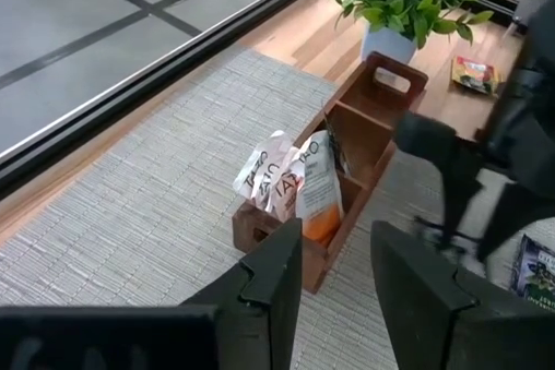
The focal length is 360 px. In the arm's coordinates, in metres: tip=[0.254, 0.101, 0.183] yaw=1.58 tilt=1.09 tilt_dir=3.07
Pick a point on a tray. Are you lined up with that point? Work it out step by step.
Tray: pixel (380, 102)
Going straight down, the gripper lands: below the picture
Offset right in the picture ≈ 0.093 m
Offset up in the picture ≈ 0.286 m
Picture right, in the arm's axes = (cos(yaw), sin(yaw)) = (cos(1.58), sin(1.58)) = (-0.009, 1.000)
Picture up, in the arm's axes = (-sin(yaw), cos(yaw)) = (-1.000, -0.009)
Move = offset right × picture right + offset up × picture up = 0.093 × (-0.009, 1.000) + 0.286 × (-1.000, -0.009) = (-0.287, 0.090) m
New position = tip + move = (0.254, 0.101) + (-0.287, 0.090) = (-0.033, 0.191) m
Length of the move = √((-0.287)² + 0.090²) = 0.301 m
Lined up (within 0.02 m)? 0.301 ≥ 0.02, so no
